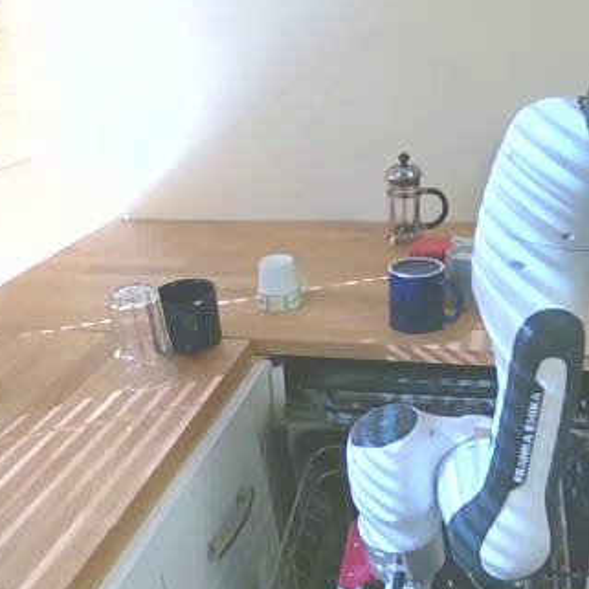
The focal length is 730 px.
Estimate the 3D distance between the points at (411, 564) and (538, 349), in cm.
29.7
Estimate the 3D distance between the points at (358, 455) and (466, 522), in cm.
13.2
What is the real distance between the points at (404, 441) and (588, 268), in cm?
23.3
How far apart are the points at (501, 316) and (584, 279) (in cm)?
7.0
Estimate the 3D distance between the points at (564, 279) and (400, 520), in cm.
29.4
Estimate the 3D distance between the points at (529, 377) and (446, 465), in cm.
17.7
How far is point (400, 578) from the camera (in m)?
0.74
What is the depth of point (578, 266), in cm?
57.1
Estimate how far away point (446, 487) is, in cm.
67.8
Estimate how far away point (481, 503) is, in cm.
60.1
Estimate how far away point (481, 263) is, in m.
0.59
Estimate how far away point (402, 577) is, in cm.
74.6
